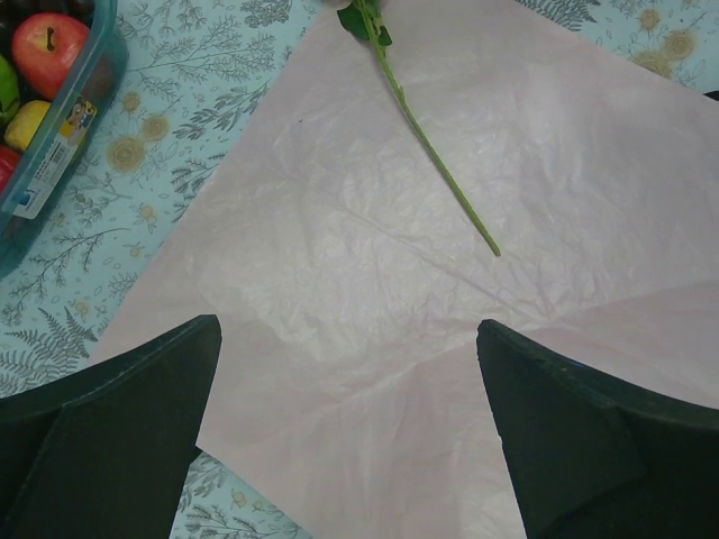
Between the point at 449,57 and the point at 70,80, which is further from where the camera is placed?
the point at 449,57

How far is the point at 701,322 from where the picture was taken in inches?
16.19

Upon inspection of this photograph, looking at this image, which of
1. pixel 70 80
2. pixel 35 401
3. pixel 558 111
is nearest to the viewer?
pixel 35 401

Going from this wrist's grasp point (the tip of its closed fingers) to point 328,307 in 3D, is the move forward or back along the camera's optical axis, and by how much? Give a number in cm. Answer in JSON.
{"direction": "forward", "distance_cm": 27.5}

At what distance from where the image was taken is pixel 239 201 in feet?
1.437

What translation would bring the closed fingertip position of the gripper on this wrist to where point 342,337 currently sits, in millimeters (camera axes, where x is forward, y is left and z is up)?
(270, 7, -43)

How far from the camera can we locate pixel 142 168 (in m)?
0.448

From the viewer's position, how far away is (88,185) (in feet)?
1.473

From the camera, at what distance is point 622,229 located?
422mm

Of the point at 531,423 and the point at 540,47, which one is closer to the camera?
the point at 531,423

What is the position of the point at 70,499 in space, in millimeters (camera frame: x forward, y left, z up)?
(72, 46, -37)

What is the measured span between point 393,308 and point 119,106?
0.351 m

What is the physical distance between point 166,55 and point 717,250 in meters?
0.583

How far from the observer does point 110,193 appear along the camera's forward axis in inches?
17.61

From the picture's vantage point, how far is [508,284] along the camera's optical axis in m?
0.421

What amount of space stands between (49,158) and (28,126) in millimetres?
37

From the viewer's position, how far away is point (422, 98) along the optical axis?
43.9 cm

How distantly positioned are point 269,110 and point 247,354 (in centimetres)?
24.3

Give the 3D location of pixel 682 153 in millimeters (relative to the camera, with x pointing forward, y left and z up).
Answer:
(425, -324, 118)

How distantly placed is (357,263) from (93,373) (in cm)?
34.3

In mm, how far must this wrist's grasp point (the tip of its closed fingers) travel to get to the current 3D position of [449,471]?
262

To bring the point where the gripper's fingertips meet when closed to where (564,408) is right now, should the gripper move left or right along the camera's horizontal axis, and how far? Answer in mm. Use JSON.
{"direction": "right", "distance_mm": 45}

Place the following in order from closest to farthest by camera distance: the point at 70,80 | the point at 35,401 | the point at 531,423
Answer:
the point at 35,401 < the point at 531,423 < the point at 70,80

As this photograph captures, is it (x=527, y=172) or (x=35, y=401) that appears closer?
(x=35, y=401)

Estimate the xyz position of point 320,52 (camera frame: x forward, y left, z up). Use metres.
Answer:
(0.448, 0.031, 0.226)

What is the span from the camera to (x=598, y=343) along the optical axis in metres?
0.398

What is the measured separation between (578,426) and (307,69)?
44.3cm
